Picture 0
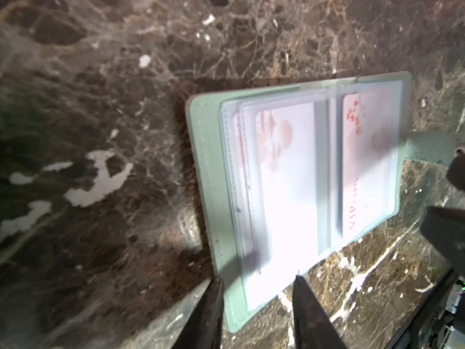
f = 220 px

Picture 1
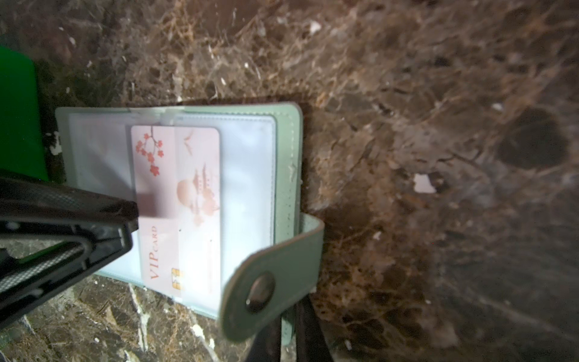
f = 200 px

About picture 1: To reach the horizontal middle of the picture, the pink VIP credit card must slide right.
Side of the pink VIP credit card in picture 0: right.
